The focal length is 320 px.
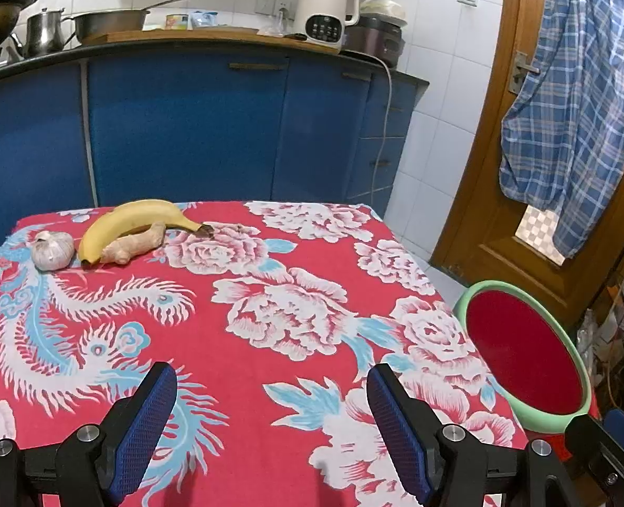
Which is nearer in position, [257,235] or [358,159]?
[257,235]

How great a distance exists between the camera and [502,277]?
4.059 ft

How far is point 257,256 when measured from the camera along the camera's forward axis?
35.9 centimetres

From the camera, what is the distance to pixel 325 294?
0.327 m

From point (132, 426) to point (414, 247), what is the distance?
154.5cm

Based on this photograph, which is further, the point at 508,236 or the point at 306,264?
the point at 508,236

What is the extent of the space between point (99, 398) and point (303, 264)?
24.8cm

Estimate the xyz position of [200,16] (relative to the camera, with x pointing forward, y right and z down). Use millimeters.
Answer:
(852, -348, -833)

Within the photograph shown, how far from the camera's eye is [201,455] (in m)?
0.169

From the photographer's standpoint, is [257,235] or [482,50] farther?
[482,50]

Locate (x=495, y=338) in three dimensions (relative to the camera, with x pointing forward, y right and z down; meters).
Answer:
(0.466, 0.309, 0.133)

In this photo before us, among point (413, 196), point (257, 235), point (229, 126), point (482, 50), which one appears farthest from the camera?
point (413, 196)

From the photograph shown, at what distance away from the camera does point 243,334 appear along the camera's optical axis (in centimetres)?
26.3

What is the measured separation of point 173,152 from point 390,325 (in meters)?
0.530

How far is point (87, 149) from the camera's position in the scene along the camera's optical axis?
44.9 centimetres

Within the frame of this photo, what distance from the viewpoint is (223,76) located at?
1.908ft

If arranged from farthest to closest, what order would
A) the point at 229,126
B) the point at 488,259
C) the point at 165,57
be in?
the point at 488,259 > the point at 229,126 > the point at 165,57

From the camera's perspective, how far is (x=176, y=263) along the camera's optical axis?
32.6 cm

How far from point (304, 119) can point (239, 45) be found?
29.8 centimetres

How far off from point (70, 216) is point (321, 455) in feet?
1.451

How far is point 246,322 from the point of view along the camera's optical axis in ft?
0.904

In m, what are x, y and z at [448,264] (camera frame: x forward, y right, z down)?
(1.408, 0.633, 0.039)

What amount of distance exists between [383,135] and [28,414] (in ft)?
4.167
